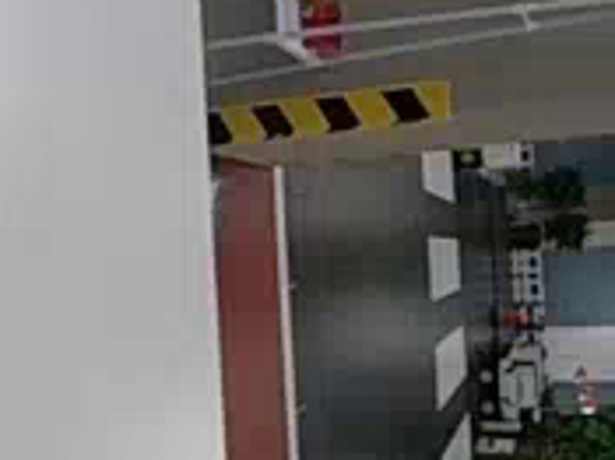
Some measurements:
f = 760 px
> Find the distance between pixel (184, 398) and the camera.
0.510 metres
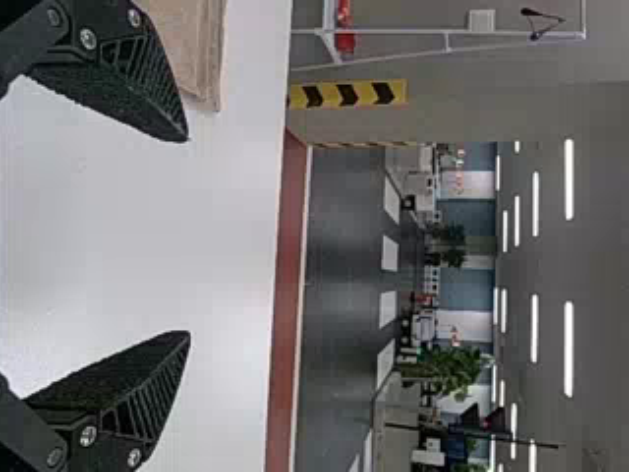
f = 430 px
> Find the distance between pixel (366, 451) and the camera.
5.652 metres
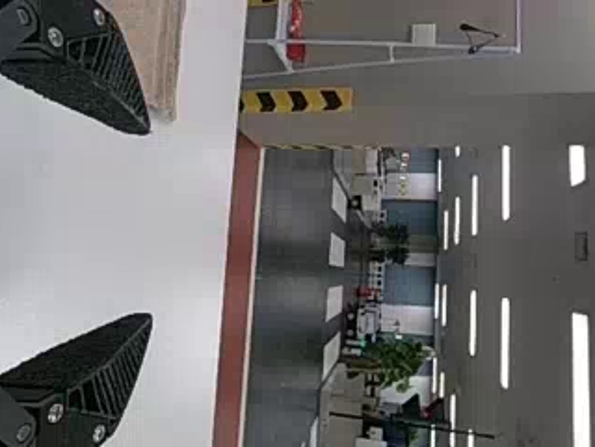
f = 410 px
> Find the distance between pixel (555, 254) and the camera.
4.109 metres
